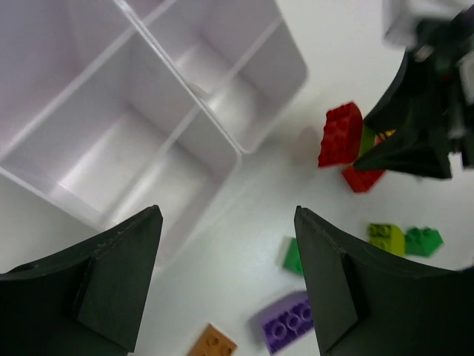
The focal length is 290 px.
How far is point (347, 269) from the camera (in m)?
0.080
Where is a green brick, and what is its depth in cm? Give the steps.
Pixel: (424, 241)
Opposite edges: (424, 228), (424, 256)
Apparent span = 256 − 228 = 28 px
Physical span ≈ 3.2 cm
Distance = focal length × physical span / apparent span = 290 × 3.2 / 28 = 33.1 cm
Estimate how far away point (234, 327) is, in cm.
26.5
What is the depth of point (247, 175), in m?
0.288
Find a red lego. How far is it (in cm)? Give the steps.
Pixel: (343, 127)
Opposite edges: (337, 164), (347, 104)
Apparent span = √((347 − 337)² + (164 − 104)²) = 61 px
Physical span ≈ 6.0 cm
Distance = focal length × physical span / apparent span = 290 × 6.0 / 61 = 28.5 cm
